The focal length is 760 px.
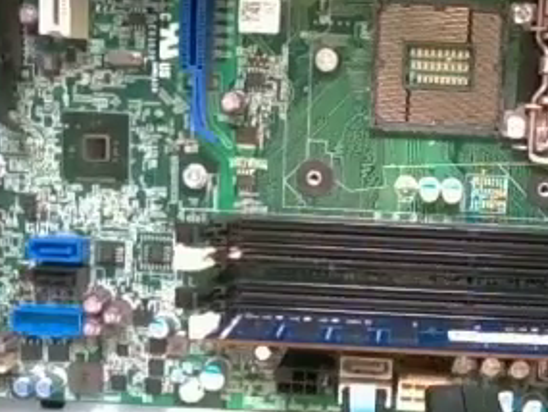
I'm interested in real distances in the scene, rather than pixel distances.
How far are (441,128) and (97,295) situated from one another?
0.12 m

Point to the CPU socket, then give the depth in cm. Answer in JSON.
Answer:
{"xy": [435, 64], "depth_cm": 23.5}

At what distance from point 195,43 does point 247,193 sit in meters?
0.05

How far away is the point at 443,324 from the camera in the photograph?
0.24 meters

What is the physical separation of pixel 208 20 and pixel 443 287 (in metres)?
0.11

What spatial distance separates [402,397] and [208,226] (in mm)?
82

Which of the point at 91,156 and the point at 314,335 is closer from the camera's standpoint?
the point at 314,335

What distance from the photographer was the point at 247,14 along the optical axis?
244mm

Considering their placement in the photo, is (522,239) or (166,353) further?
(166,353)

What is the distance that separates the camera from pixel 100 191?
0.857 ft

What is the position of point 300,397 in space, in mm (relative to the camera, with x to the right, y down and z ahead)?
(10, 64, 258)

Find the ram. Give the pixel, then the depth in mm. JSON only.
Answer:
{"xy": [435, 337], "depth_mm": 228}

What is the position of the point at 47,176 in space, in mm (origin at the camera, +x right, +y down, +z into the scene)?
(-73, -10, 264)

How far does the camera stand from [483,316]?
23.9 centimetres

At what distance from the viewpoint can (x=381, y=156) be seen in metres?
0.24

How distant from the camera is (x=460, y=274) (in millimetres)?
238

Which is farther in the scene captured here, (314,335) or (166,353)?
(166,353)

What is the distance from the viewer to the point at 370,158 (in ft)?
0.80

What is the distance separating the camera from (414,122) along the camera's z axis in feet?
0.78
